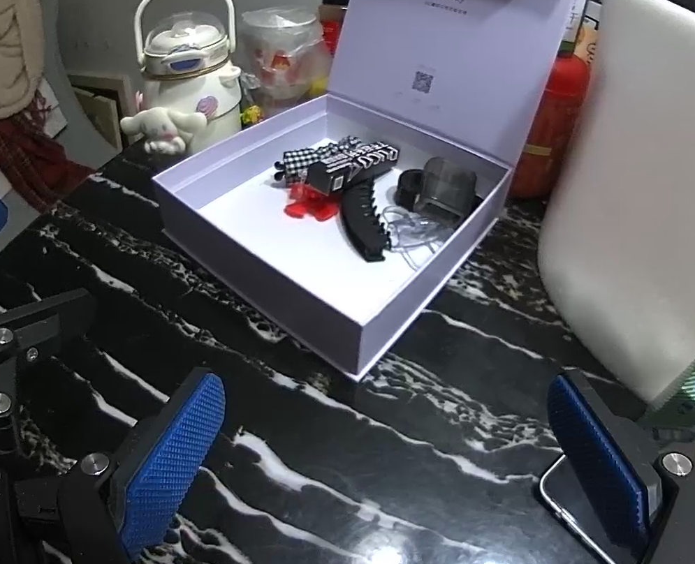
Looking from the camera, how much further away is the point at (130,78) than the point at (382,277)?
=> Subtracting the depth of the point at (382,277) from that of the point at (130,78) gives 52.0cm.
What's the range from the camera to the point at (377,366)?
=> From the lens, the point at (377,366) is about 28.5cm away.
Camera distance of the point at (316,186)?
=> The scene depth at the point at (316,186) is 35.2cm.
